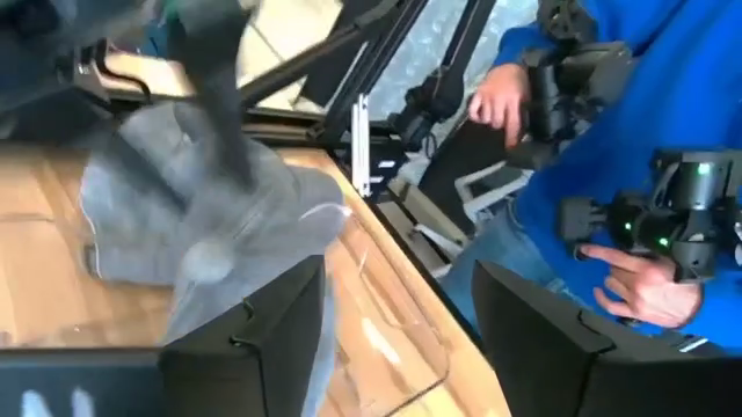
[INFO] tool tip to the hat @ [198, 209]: 252 mm
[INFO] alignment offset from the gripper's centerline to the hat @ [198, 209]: 155 mm left, then 48 mm down
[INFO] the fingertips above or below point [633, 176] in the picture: below
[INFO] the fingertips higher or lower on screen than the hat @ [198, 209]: lower
